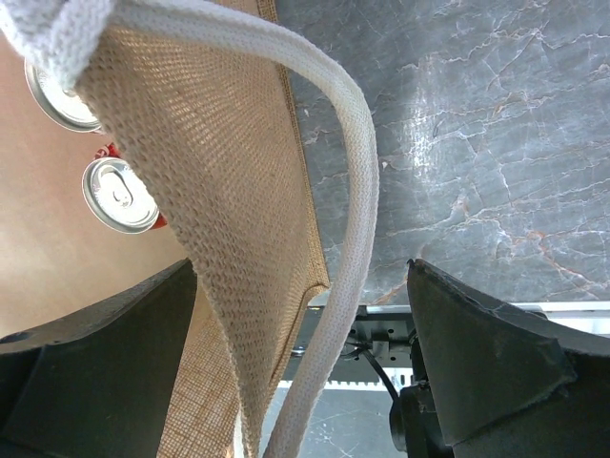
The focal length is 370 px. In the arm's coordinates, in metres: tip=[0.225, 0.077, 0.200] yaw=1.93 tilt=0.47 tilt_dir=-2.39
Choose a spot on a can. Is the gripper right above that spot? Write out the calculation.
Can: at (62, 105)
Going straight down, the gripper lands at: (300, 272)
Gap right in the picture ≈ -0.156 m
Gap up in the picture ≈ 0.051 m
Picture right, in the arm's axes = (cos(yaw), sin(yaw)) = (cos(1.93), sin(1.93)) = (-0.352, 0.936)
Picture up, in the arm's axes = (-sin(yaw), cos(yaw)) = (-0.936, -0.352)
Move = gap right × picture right + gap up × picture up = -0.156 × (-0.352, 0.936) + 0.051 × (-0.936, -0.352) = (0.007, -0.164) m
Goal = tip + move = (0.225, 0.077) + (0.007, -0.164) = (0.232, -0.087) m
Length of the move = √(0.007² + (-0.164)²) = 0.164 m
Lined up (within 0.02 m)? 0.164 ≥ 0.02, so no
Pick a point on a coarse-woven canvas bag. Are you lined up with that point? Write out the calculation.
Coarse-woven canvas bag: at (164, 90)
Going straight down, the gripper lands at: (300, 272)
Gap right in the picture ≈ -0.030 m
Gap up in the picture ≈ 0.071 m
Picture right, in the arm's axes = (cos(yaw), sin(yaw)) = (cos(1.93), sin(1.93)) = (-0.352, 0.936)
Picture up, in the arm's axes = (-sin(yaw), cos(yaw)) = (-0.936, -0.352)
Move = gap right × picture right + gap up × picture up = -0.030 × (-0.352, 0.936) + 0.071 × (-0.936, -0.352) = (-0.056, -0.053) m
Goal = tip + move = (0.225, 0.077) + (-0.056, -0.053) = (0.169, 0.024) m
Length of the move = √((-0.056)² + (-0.053)²) = 0.077 m
Lined up (within 0.02 m)? 0.077 ≥ 0.02, so no
